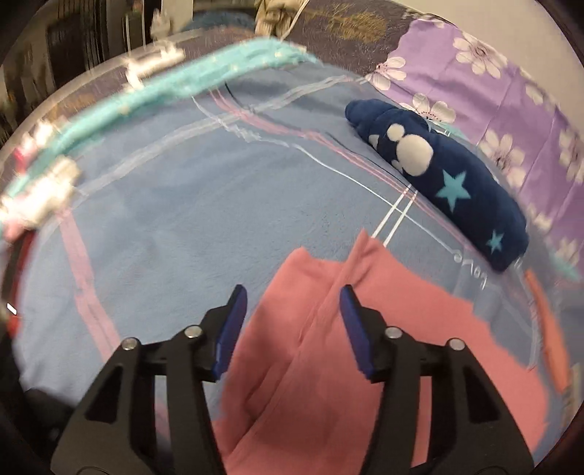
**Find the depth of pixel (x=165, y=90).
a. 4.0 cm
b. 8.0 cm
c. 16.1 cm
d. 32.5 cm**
d.

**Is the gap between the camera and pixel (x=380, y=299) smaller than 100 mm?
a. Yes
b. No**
b.

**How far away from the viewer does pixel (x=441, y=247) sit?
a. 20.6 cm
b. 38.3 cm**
a.

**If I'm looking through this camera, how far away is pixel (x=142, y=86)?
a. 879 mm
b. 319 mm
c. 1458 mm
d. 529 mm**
b.

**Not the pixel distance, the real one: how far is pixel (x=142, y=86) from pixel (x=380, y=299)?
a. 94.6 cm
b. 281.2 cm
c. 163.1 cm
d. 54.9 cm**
d.

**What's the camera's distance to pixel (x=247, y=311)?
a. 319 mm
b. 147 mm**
b.

